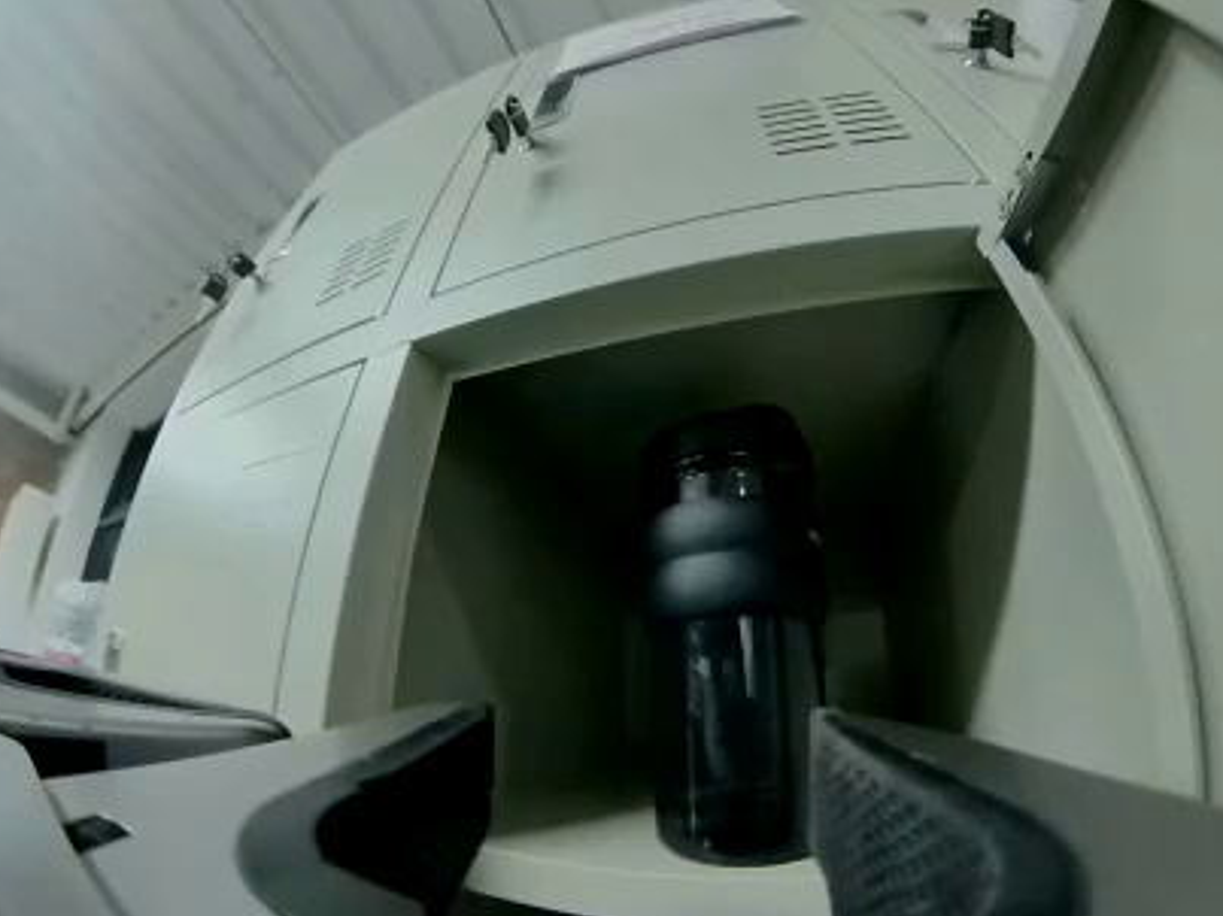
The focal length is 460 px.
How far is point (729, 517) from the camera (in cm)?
19.2
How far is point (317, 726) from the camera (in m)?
0.130
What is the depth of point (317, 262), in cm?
30.3
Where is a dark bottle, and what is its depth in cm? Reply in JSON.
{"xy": [729, 644], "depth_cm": 17.7}
